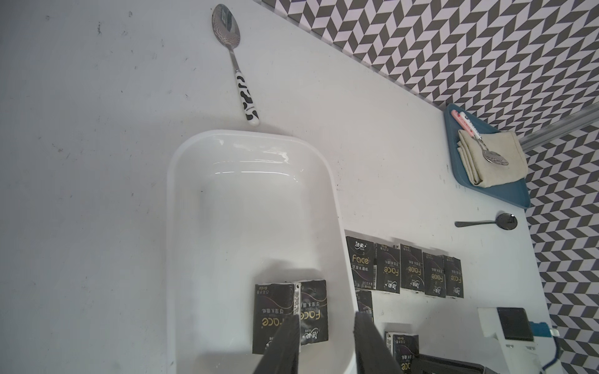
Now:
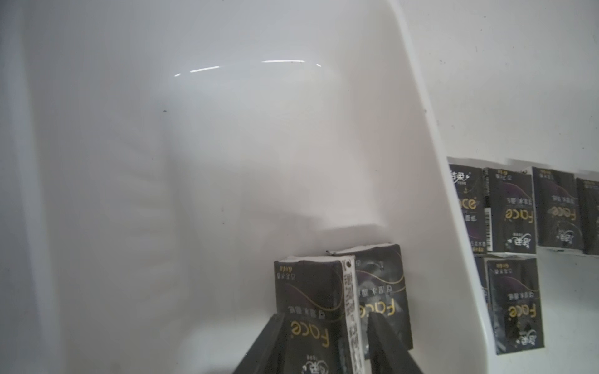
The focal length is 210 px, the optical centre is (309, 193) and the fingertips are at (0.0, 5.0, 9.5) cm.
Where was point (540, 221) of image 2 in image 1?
[402, 274]
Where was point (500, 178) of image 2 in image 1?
[382, 249]
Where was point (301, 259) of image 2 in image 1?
[271, 283]
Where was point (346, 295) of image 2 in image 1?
[294, 302]
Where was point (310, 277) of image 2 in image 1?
[277, 292]
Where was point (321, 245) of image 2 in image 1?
[282, 278]
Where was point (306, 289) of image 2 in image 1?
[274, 298]
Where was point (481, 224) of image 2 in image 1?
[370, 273]
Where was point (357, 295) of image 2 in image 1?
[300, 305]
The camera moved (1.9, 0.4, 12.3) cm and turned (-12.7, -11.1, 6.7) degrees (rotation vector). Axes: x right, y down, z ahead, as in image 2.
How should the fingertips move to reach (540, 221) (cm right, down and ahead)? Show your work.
In image 1: (402, 274)
Lens distortion: small
Corrected for the turn = (402, 274) rotated by (12.7, 11.1, -6.7) degrees = (456, 216)
Parallax in x = 456 − 540 = -84 px
Pixels from centre = 456 − 309 = 147 px
Depth = (focal length × move right − pixels from centre × move ahead) / parallax = (210 × 1.9 − 147 × 12.3) / (-84) = (399 − 1808.1) / (-84) = -1409.1 / (-84) = 16.8 cm
Right of the camera ≈ 18.6 cm
Down from the camera ≈ 2.0 cm
Offset = (right, down, depth) − fingertips = (18.6, 2.0, 16.8) − (0.0, 5.0, 9.5) = (18.6, -3.0, 7.3) cm
Between the fingers? no
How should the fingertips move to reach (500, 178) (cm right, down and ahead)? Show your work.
In image 1: (382, 249)
Lens distortion: small
Corrected for the turn = (382, 249) rotated by (12.7, 11.1, -6.7) degrees = (432, 192)
Parallax in x = 432 − 500 = -68 px
Pixels from centre = 432 − 309 = 123 px
Depth = (focal length × move right − pixels from centre × move ahead) / parallax = (210 × 1.9 − 123 × 12.3) / (-68) = (399 − 1512.9) / (-68) = -1113.9 / (-68) = 16.4 cm
Right of the camera = (x − centre x) × depth / focal length = (500 − 309) × 16.4 / 210 = 14.9 cm
Down from the camera = (y − centre y) × depth / focal length = (178 − 193) × 16.4 / 210 = -1.2 cm
Offset = (right, down, depth) − fingertips = (14.9, -1.2, 16.4) − (0.0, 5.0, 9.5) = (14.9, -6.2, 6.9) cm
Between the fingers? no
